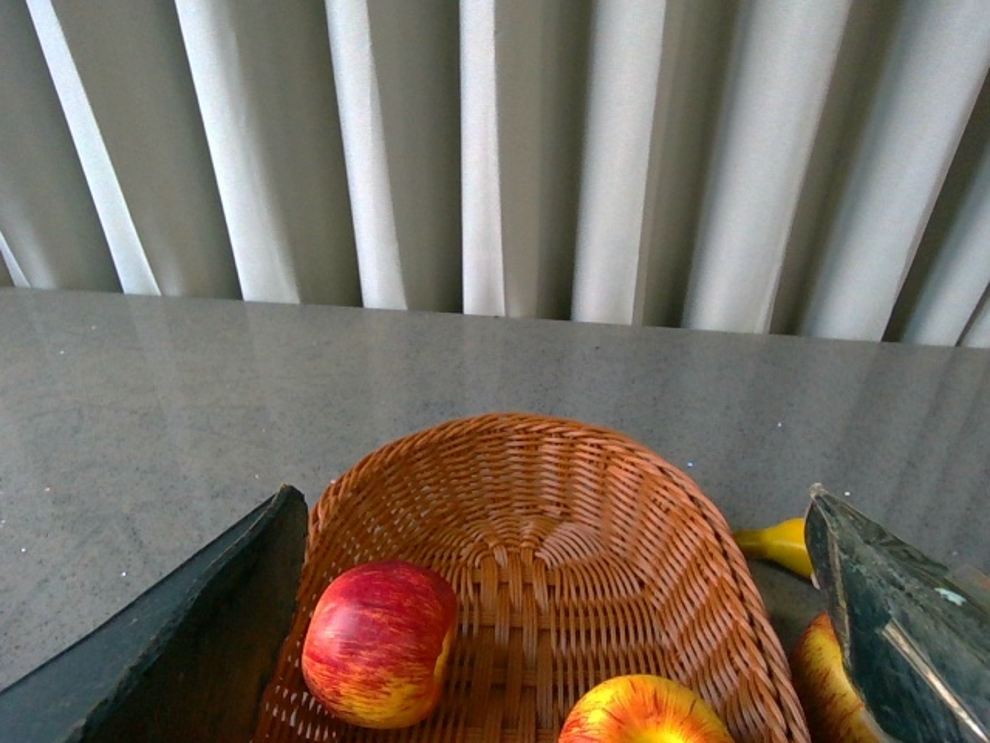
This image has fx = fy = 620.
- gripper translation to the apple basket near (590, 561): 0.051 m to the right, 0.218 m down and 0.197 m forward.
